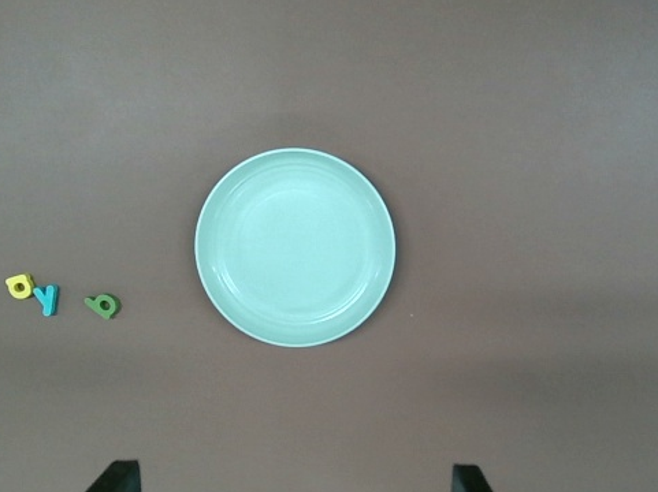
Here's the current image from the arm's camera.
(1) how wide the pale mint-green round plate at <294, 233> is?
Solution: 19.6 cm
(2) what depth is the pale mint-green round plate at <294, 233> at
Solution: 53.9 cm
